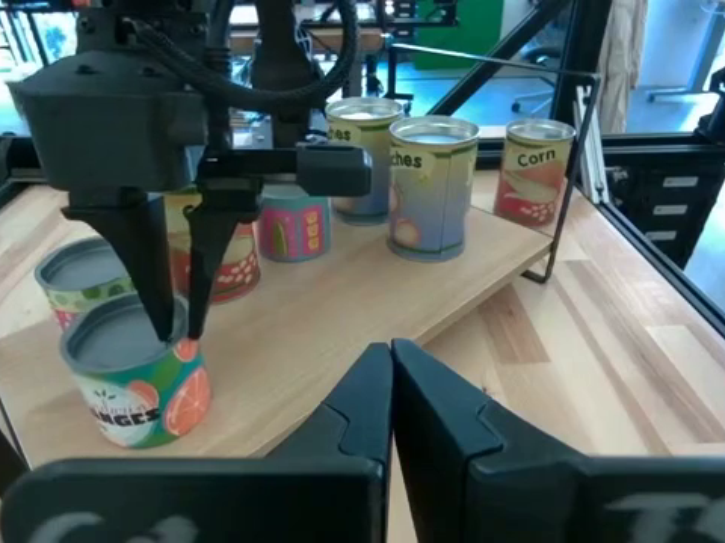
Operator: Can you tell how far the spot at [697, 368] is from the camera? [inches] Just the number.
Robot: 14.2
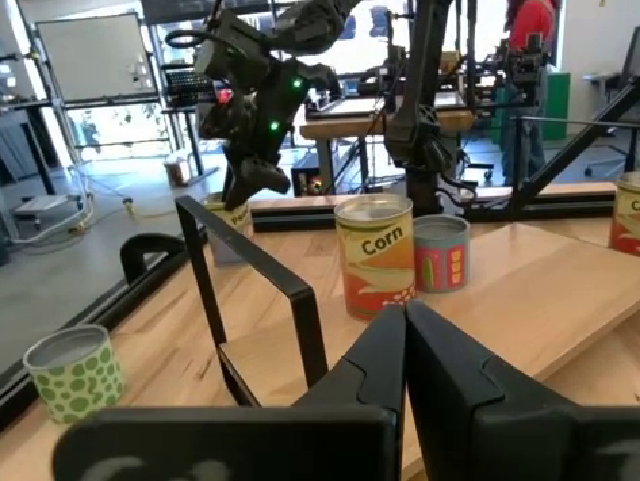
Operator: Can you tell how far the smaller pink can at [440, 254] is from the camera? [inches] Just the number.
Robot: 16.2
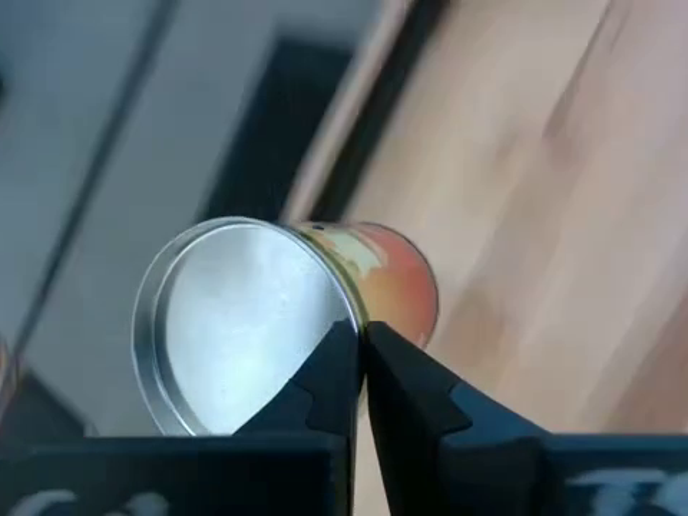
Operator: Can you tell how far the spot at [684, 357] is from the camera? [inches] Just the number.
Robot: 10.1
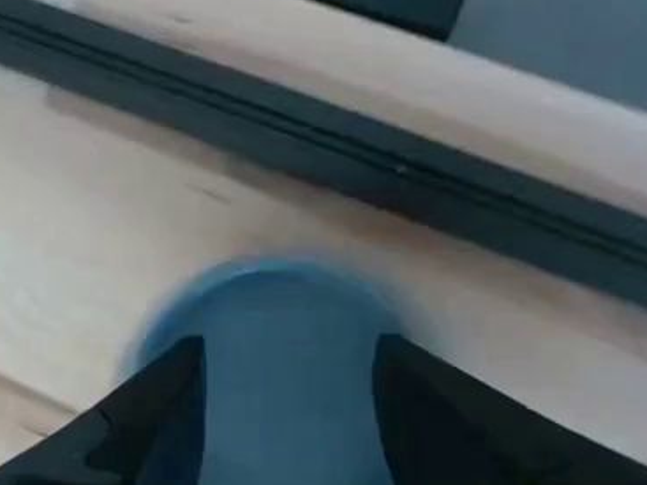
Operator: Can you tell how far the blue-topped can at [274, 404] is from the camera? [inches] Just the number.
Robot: 4.8
